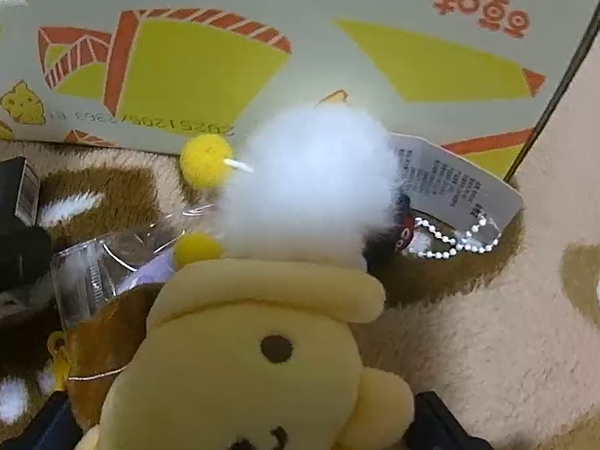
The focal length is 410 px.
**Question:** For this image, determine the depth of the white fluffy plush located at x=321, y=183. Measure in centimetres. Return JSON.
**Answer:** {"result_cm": 9.6}

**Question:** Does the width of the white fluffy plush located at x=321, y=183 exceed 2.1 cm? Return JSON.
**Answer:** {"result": true}

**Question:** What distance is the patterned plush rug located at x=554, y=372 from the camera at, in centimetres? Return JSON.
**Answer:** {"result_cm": 11.2}

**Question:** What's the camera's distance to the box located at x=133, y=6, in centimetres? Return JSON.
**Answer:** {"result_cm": 9.4}

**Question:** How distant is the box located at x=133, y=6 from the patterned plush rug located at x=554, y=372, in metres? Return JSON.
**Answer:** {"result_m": 0.179}

